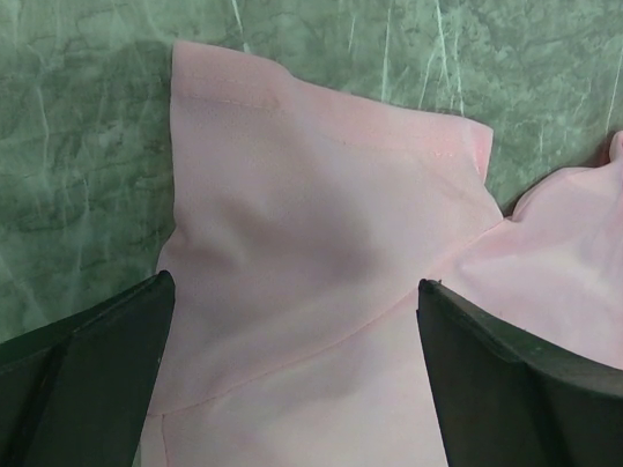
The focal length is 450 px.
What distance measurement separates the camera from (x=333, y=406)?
0.671 ft

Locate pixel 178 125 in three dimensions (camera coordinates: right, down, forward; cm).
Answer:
(-4.3, -3.5, 14.8)

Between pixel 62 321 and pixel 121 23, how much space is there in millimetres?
89

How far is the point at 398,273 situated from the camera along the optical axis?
8.39 inches

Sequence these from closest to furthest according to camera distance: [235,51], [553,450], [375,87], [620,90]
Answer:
[553,450], [235,51], [375,87], [620,90]

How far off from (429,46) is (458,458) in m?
0.167

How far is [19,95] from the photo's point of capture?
0.123 meters

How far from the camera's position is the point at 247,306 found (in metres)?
0.173

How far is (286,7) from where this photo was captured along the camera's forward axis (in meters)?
0.161

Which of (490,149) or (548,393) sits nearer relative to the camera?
(548,393)

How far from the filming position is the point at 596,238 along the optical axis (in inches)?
12.07

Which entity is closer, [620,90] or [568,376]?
[568,376]

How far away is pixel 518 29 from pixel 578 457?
0.230 meters

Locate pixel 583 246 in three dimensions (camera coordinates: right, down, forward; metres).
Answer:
(0.182, 0.009, 0.301)

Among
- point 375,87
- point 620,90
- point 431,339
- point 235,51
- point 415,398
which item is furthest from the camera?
point 620,90

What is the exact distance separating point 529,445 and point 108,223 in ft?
0.414

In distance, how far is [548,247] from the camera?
10.96 inches

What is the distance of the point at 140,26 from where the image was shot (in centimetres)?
13.7

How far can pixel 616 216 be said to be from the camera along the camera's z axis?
0.318 meters

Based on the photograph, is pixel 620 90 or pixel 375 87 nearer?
pixel 375 87

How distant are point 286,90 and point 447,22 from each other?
0.092 meters

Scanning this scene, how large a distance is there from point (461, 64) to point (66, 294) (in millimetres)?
193

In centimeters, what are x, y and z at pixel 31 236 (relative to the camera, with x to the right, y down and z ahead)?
(-8.1, 0.1, 13.0)
